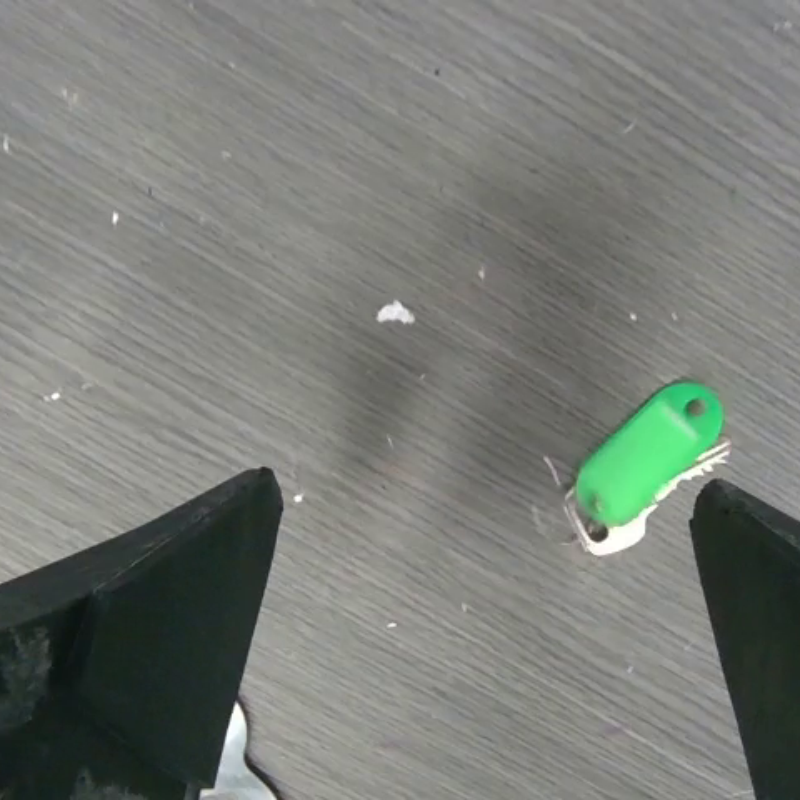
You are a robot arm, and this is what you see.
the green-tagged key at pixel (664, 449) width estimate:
1.0 in
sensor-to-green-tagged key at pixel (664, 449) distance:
8.3 in
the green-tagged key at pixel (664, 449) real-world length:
2.3 in
